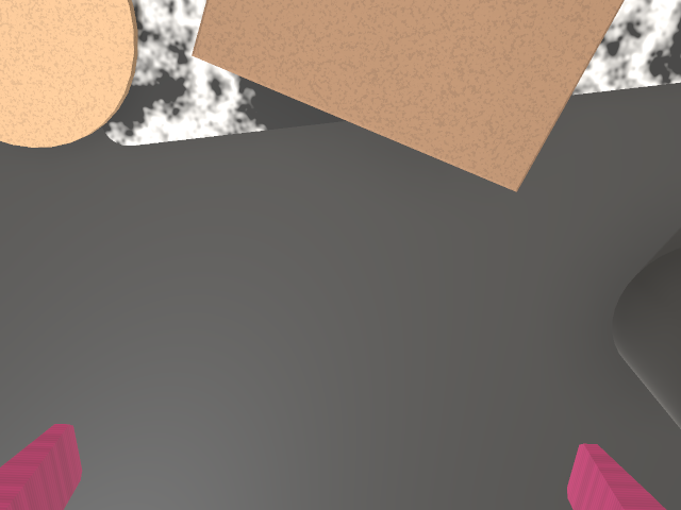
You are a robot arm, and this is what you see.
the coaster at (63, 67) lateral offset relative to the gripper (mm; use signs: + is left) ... 104
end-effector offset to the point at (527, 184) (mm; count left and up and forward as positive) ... (-80, 21, 132)
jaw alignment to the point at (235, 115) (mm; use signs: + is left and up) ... (40, 50)
